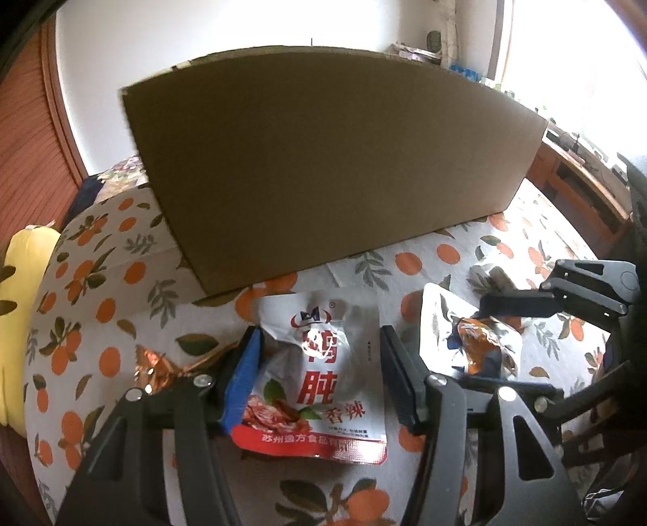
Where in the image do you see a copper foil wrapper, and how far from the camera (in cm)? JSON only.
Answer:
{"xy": [158, 364], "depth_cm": 9.0}

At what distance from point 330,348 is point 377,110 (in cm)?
10.3

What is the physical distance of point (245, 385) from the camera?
84 millimetres

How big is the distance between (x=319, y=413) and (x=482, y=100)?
0.176 metres

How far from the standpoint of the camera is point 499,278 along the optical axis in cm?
14.8

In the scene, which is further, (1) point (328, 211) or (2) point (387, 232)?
(2) point (387, 232)

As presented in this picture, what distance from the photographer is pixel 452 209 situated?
6.65 inches

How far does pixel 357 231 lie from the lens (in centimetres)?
14.4

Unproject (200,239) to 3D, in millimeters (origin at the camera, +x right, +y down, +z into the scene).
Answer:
(-55, -11, 102)

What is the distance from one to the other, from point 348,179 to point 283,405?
10.5 cm

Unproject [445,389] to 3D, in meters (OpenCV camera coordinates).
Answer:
(0.040, 0.041, 0.067)

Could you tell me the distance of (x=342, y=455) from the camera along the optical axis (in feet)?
0.260

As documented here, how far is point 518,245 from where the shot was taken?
187 mm

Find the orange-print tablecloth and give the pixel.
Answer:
(101,283)

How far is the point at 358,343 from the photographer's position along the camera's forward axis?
110 millimetres

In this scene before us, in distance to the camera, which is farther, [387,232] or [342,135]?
[387,232]

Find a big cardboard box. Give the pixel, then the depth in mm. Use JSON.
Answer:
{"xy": [323, 162], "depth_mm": 96}

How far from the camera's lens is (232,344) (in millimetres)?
120

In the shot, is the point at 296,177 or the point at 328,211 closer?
the point at 296,177

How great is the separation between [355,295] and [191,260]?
0.082 meters

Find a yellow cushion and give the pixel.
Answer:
(24, 283)
